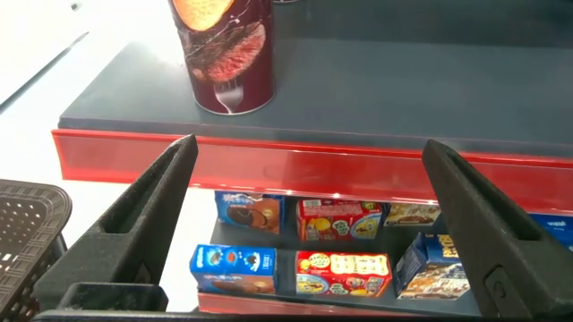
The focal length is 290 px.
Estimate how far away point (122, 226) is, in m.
0.083
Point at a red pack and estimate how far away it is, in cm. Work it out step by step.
Location: (331, 218)
Opposite edges: (297, 219), (381, 219)
Size in the image = 381 - 297 = 84 px
Physical size ~ 16.2 cm
Distance = focal length * physical size / size in the image = 290 * 16.2 / 84 = 55.9 cm
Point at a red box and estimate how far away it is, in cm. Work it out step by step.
Location: (333, 273)
Opposite edges: (296, 272), (390, 275)
Size in the image = sqrt((390 - 296)**2 + (275 - 272)**2) = 94 px
Physical size ~ 15.5 cm
Distance = focal length * physical size / size in the image = 290 * 15.5 / 94 = 47.8 cm
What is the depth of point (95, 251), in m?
0.071
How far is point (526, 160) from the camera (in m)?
0.199
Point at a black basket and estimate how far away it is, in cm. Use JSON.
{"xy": [34, 204], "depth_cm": 25.3}
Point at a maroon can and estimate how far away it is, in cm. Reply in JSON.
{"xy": [224, 26], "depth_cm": 17.8}
